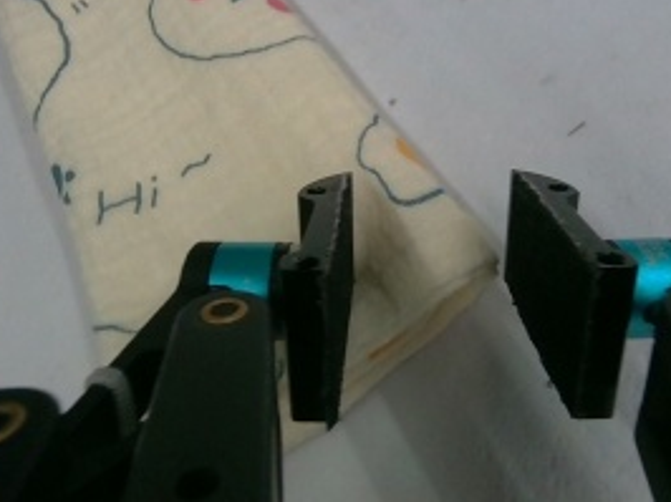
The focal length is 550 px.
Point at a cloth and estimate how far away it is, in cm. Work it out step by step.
Pixel: (195, 107)
Endpoints: (67, 218), (303, 20)
Apparent size = √((303 - 67)² + (218 - 20)²) = 308 px
Physical size ≈ 7.1 cm
Distance = focal length × physical size / apparent size = 550 × 7.1 / 308 = 12.7 cm
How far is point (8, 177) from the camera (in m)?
0.163
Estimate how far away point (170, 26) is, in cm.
14.0
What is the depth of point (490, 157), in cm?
12.4
